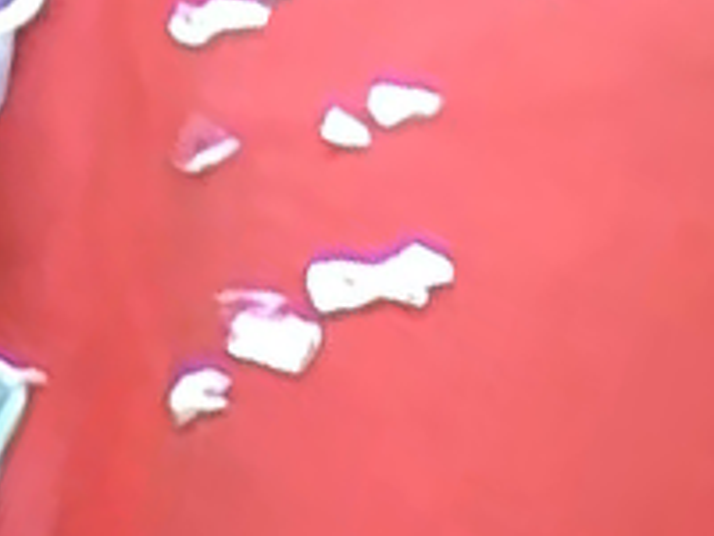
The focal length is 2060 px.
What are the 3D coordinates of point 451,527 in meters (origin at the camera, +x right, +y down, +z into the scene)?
(0.048, 0.132, 1.052)

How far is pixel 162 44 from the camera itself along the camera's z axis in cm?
145.6

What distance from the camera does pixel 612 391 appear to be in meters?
1.136

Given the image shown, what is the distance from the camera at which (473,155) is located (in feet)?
4.370

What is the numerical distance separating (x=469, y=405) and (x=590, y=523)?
110mm

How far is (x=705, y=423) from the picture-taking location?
3.644 feet

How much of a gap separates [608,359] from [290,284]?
0.220 meters

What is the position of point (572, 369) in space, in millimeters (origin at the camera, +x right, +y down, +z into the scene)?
(120, 57, 1153)

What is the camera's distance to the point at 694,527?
1067 mm

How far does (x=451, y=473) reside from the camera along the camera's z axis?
1.091 metres

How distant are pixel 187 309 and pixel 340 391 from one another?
0.111 m

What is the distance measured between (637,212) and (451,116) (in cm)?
19.5

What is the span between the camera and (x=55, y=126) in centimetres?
113.2

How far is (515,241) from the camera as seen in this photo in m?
1.269

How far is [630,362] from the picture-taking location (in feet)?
3.768

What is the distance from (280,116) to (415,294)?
22.8 centimetres

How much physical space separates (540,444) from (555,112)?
1.119 feet

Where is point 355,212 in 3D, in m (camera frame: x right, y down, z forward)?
(-0.001, -0.036, 1.325)
